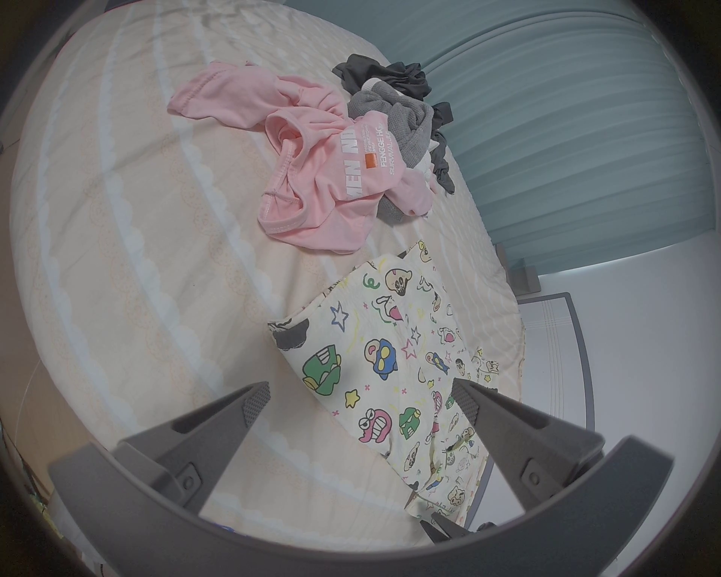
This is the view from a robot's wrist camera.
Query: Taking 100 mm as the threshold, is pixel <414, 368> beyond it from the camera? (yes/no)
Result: yes
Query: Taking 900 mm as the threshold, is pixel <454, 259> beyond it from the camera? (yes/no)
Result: no
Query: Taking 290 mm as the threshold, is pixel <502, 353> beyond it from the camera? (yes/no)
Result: yes
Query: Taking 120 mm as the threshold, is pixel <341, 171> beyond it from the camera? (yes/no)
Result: yes
